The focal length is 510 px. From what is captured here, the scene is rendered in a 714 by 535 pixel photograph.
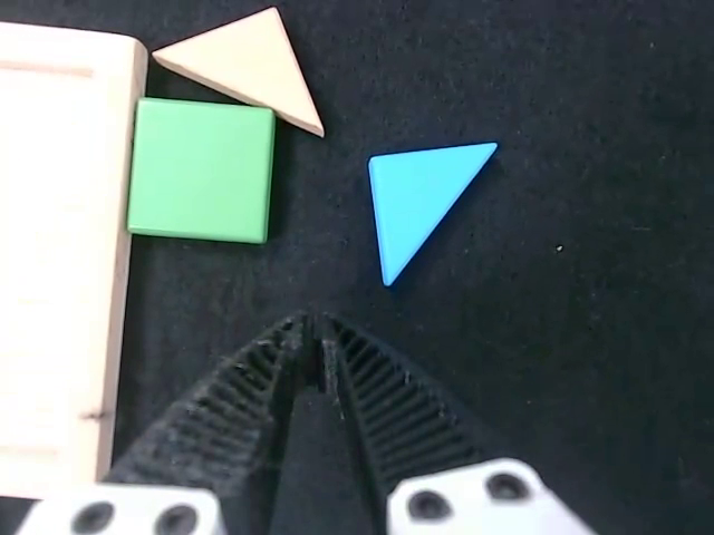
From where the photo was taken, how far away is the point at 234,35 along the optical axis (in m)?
0.14

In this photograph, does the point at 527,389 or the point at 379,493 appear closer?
the point at 379,493

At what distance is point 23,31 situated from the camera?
0.447ft

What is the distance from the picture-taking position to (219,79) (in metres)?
0.14

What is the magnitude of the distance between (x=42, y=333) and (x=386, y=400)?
0.10 m

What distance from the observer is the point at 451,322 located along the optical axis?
5.62 inches

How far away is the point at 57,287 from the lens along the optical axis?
0.455 ft

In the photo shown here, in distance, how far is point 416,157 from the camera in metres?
0.14

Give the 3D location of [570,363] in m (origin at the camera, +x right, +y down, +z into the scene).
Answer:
(0.062, 0.030, 0.144)

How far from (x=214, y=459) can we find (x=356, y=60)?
0.357ft

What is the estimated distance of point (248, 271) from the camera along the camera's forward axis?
0.14m

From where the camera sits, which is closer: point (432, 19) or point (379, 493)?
point (379, 493)

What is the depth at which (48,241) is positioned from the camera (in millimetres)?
139

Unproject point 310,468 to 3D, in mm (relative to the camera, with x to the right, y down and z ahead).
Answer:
(-11, 59, 142)

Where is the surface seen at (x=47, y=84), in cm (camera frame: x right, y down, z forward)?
(-8.3, -4.8, 13.9)

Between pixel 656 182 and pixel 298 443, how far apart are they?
0.12 m

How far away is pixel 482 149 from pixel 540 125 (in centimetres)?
2.1

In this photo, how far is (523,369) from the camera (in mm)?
143

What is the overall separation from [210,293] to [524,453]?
99 millimetres

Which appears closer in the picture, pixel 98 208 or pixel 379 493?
pixel 379 493

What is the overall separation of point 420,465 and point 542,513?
20mm
